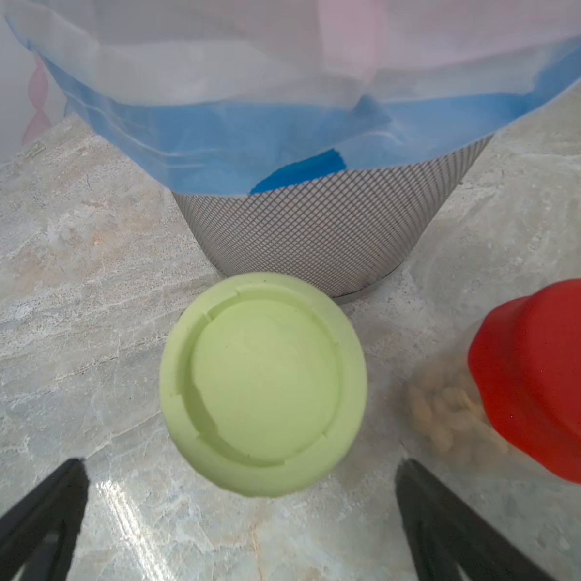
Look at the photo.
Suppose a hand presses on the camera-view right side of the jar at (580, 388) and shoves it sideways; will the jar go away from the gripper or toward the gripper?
Toward the gripper
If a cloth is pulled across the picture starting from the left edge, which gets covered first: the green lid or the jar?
The green lid
